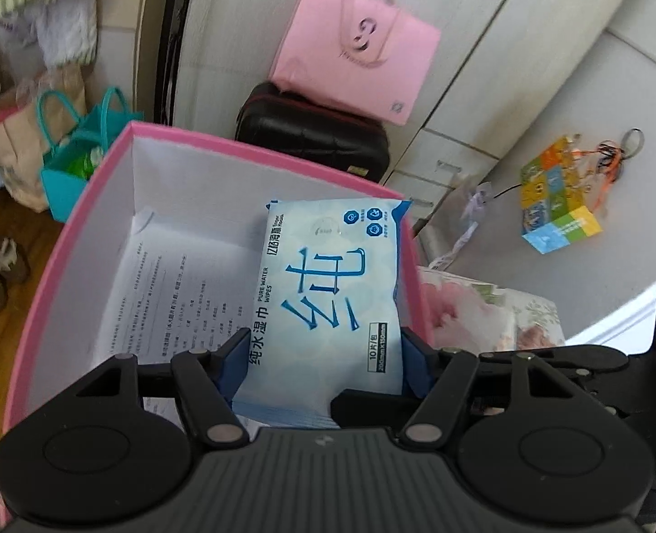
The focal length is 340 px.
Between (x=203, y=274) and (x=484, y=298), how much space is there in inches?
12.88

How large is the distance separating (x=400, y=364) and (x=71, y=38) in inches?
41.40

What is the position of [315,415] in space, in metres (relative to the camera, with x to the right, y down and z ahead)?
(-0.005, 0.060, 0.128)

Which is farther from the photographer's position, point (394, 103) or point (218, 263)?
point (394, 103)

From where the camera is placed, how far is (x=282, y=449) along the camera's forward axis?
55mm

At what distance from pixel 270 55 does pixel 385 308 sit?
2.609 ft

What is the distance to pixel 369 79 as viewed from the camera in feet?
2.13

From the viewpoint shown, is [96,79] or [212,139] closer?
[212,139]

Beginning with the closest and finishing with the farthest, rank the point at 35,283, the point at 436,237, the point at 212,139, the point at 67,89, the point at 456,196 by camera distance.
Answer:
1. the point at 212,139
2. the point at 67,89
3. the point at 35,283
4. the point at 456,196
5. the point at 436,237

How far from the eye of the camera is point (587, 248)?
673 mm

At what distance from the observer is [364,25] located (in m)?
0.58

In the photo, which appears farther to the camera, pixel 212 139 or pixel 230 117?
pixel 230 117

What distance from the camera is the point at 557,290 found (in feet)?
2.45

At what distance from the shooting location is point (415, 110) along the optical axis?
876 mm

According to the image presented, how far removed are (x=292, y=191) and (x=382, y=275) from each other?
0.12 meters

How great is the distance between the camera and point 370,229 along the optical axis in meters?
0.15

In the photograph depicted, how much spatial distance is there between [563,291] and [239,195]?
2.765 feet

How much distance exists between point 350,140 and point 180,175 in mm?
556

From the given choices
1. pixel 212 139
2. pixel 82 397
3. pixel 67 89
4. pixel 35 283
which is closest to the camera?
pixel 82 397

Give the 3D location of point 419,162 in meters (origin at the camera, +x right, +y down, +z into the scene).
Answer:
(0.301, -0.340, 1.051)

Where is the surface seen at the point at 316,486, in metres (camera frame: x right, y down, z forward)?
(-0.002, 0.036, 0.048)

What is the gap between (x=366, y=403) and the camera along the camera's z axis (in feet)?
0.40

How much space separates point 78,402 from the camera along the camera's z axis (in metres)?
0.06
